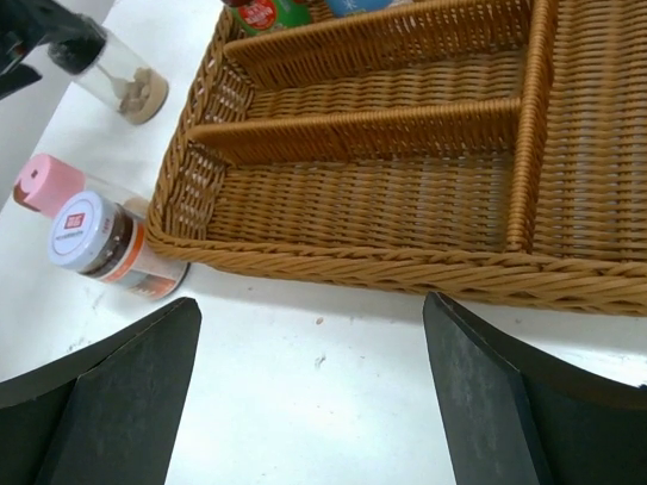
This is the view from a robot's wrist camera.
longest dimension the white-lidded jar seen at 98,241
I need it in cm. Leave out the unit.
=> 10.7
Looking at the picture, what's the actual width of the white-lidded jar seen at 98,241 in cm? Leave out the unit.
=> 5.4
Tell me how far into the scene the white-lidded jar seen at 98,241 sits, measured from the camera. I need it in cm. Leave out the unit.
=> 33.4
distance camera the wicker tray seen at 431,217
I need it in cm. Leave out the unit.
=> 30.8
